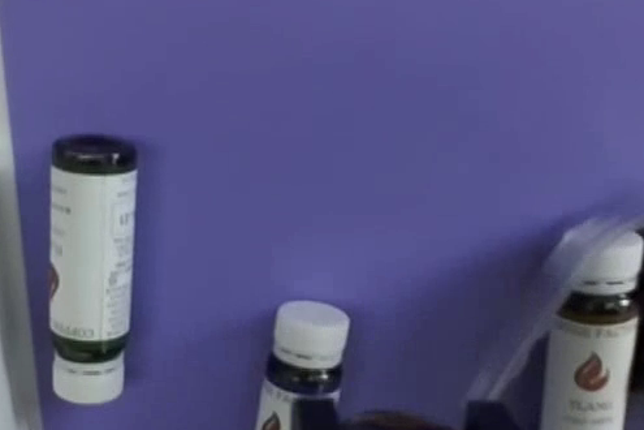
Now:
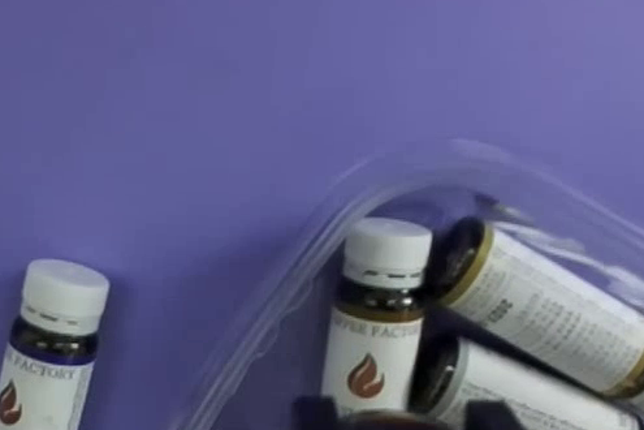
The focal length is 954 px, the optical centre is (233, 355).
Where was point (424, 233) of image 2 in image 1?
[638, 241]
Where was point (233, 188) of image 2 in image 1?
[449, 218]
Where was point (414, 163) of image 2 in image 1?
[615, 172]
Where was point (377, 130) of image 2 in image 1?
[579, 149]
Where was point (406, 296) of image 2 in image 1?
[624, 298]
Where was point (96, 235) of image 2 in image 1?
[329, 275]
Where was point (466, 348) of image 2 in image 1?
out of view
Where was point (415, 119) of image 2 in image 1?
[614, 133]
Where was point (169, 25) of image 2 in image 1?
[381, 85]
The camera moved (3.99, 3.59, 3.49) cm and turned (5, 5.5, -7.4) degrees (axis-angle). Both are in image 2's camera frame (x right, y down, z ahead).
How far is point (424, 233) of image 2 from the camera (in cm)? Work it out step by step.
Same point in image 1: (638, 241)
Lens distortion: small
With the camera's turn undone = (638, 241) rotated by (-5, -5.5, 7.4) degrees = (538, 372)
Shift in y = 372 − 233 = 139 px
Pixels from centre = 372 − 355 = 17 px
Depth = (focal length × move down − pixels from centre × move ahead) ÷ shift = (954 × 3.59 − 17 × 3.49) ÷ 139 = (3424.86 − 59.33) ÷ 139 = 3365.53 ÷ 139 = 24.2 cm
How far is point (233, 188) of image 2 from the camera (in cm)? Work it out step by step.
Same point in image 1: (449, 218)
Lens distortion: small
With the camera's turn undone = (449, 218) rotated by (-5, -5.5, 7.4) degrees = (364, 326)
Shift in y = 326 − 188 = 138 px
Pixels from centre = 326 − 355 = -29 px
Depth = (focal length × move down − pixels from centre × move ahead) ÷ shift = (954 × 3.59 − (-29) × 3.49) ÷ 138 = (3424.86 − (-101.21)) ÷ 138 = 3526.07 ÷ 138 = 25.6 cm
